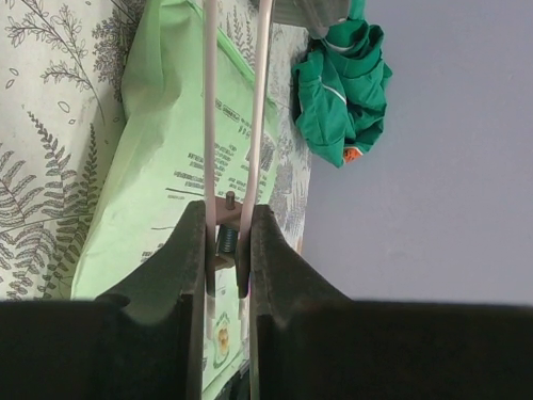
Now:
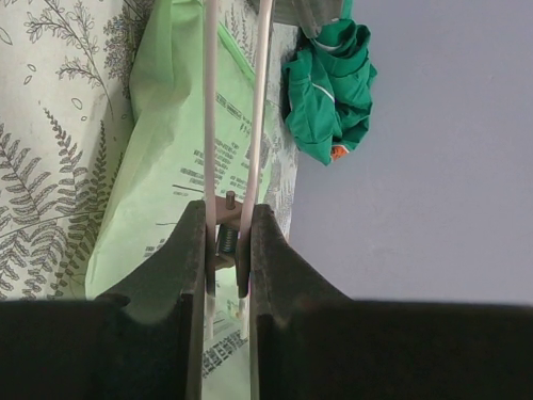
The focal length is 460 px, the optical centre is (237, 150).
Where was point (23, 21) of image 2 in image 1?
[4, 26]
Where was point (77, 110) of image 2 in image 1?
[64, 113]
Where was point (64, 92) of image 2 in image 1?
[50, 95]
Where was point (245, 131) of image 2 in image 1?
[244, 134]
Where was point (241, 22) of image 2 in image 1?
[245, 24]
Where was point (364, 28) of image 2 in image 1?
[377, 28]
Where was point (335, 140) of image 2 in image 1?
[347, 142]
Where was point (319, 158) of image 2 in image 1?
[331, 160]
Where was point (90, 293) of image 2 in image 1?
[80, 295]
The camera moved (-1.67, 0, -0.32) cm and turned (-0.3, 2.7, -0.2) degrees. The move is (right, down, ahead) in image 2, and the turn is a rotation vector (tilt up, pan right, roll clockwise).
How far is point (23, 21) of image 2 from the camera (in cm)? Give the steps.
In image 1: (4, 26)
Lens distortion: small
Without the rotation = (4, 26) rotated by (0.3, -2.7, 0.2) degrees = (-24, 19)
Parallax in x = -24 - 23 = -47 px
Pixels from centre = -24 - 237 = -261 px
Depth = (focal length · move right - pixels from centre · move ahead) / parallax = (460 · (-1.67) - (-261) · (-0.32)) / (-47) = (-768.2 - 83.52) / (-47) = -851.72 / (-47) = 18.1 cm
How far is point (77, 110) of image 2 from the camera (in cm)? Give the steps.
In image 1: (64, 113)
Lens distortion: small
Without the rotation = (64, 113) rotated by (0.3, -2.7, 0.2) degrees = (39, 109)
Parallax in x = 39 - 77 = -38 px
Pixels from centre = 39 - 237 = -198 px
Depth = (focal length · move right - pixels from centre · move ahead) / parallax = (460 · (-1.67) - (-198) · (-0.32)) / (-38) = (-768.2 - 63.36) / (-38) = -831.56 / (-38) = 21.9 cm
